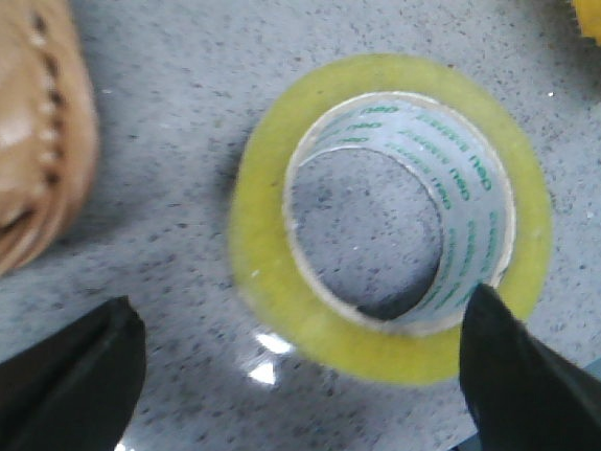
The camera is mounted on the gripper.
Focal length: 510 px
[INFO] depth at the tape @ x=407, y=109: 7.2 in
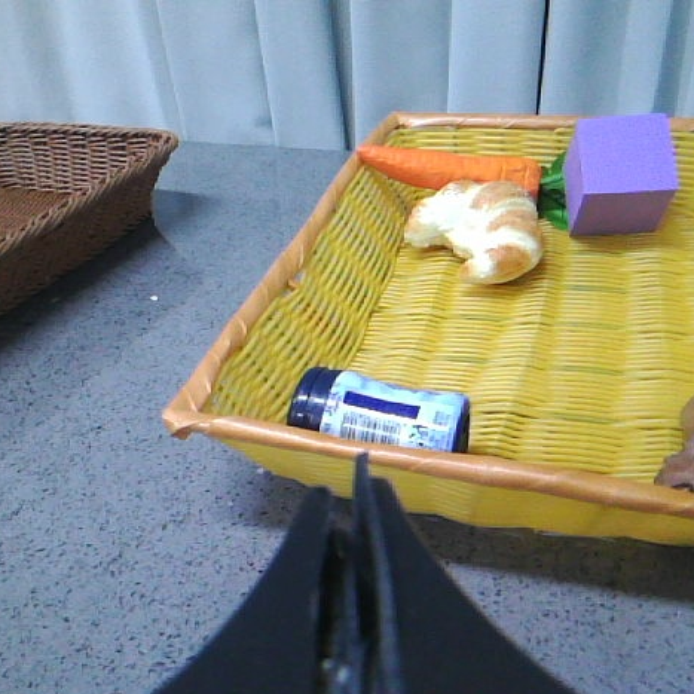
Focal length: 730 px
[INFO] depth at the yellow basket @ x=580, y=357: 16.7 in
